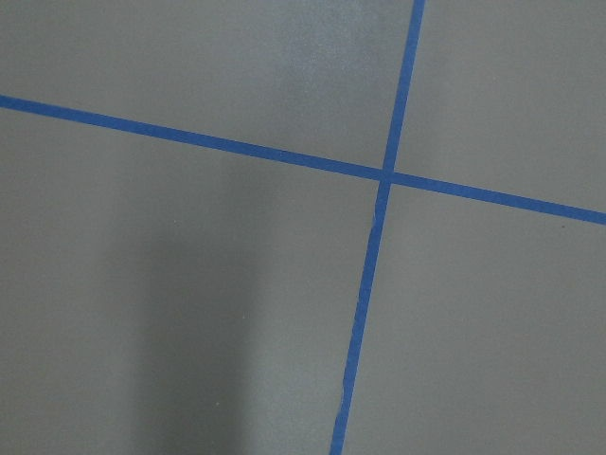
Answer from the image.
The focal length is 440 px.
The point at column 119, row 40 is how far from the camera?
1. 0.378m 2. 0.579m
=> 1
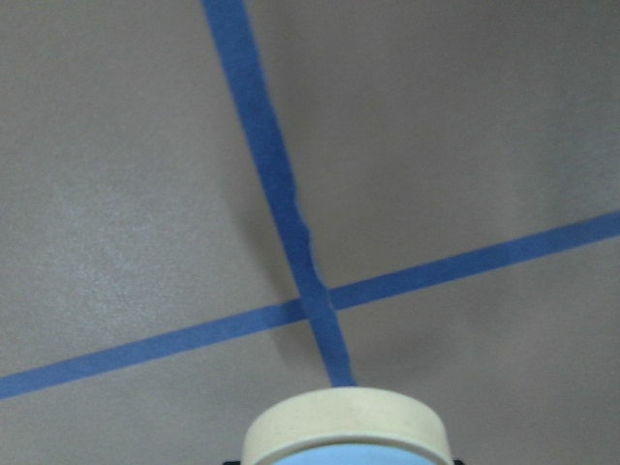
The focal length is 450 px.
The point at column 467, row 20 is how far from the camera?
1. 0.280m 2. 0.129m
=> 2
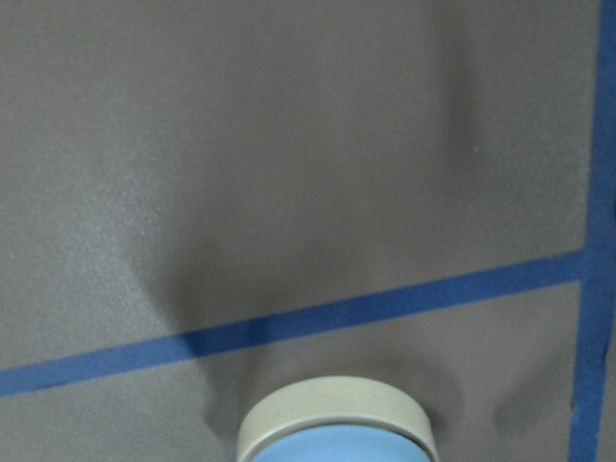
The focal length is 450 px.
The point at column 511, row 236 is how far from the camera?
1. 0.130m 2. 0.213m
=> 1
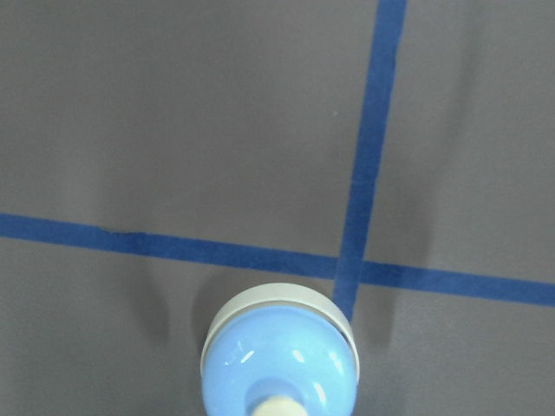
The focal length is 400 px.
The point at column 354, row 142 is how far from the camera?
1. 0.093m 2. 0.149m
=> 2
